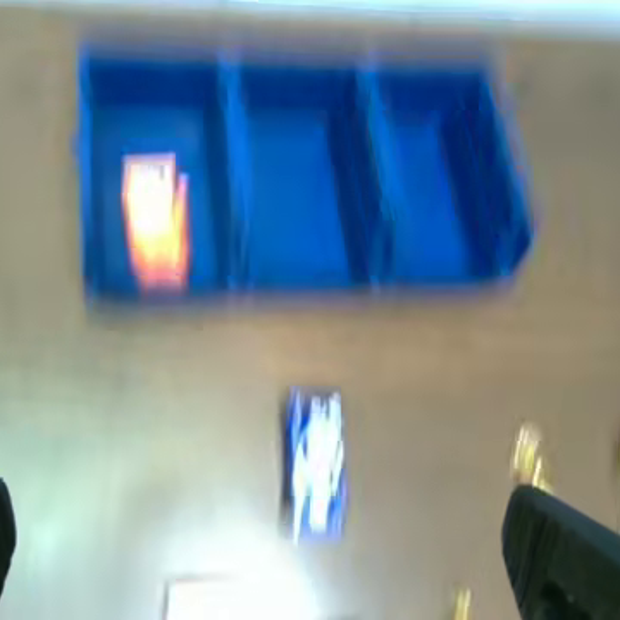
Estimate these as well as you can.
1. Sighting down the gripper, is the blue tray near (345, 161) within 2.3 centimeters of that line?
No.
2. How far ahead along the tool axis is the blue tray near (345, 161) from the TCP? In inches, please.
14.2 inches.
